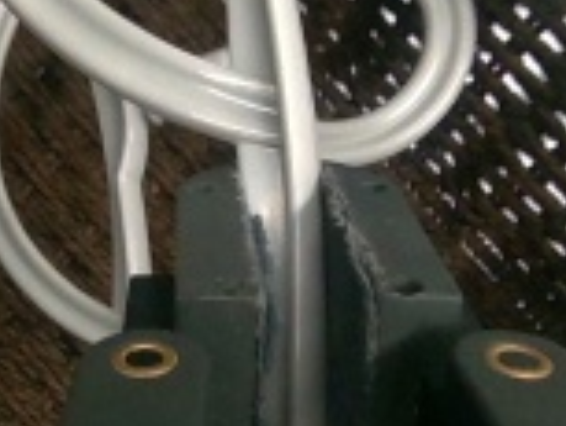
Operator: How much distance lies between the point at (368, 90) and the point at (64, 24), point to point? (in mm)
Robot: 165
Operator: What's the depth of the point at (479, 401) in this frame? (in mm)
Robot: 67
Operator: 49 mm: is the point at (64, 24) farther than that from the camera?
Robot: yes
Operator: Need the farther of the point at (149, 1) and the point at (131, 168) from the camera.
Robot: point at (149, 1)
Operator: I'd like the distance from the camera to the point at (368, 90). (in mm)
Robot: 257
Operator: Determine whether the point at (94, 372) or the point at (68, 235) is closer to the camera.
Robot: point at (94, 372)
